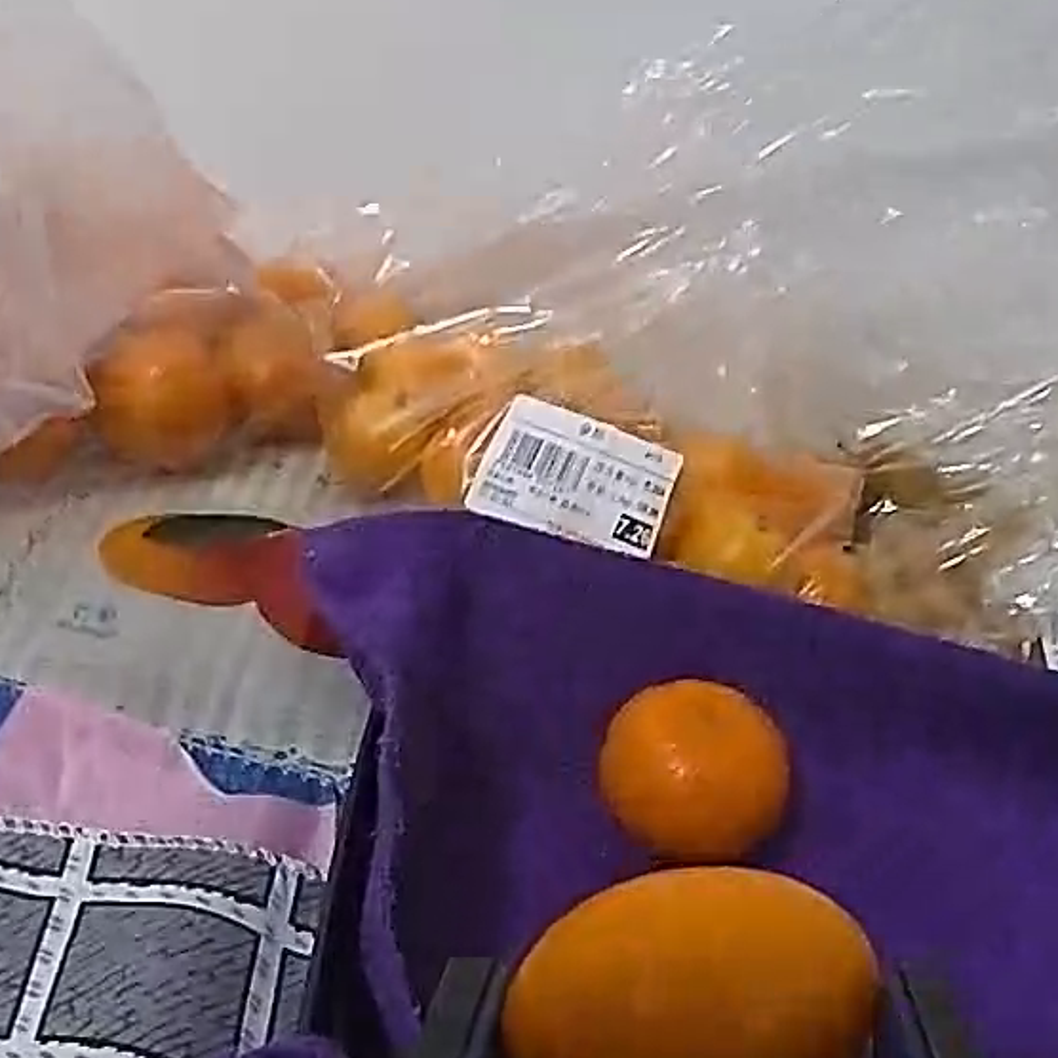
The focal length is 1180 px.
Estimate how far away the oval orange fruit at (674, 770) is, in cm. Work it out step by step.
Physical span ≈ 4.1 cm
Endpoints: (598, 770), (790, 770)
Span in the image = 790 − 598 = 192 px
Distance from the camera = focal length × physical span ÷ span in the image = 1180 × 4.1 ÷ 192 = 25.2 cm
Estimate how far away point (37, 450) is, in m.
0.28
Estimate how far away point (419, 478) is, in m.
0.33
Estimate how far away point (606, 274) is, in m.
0.32
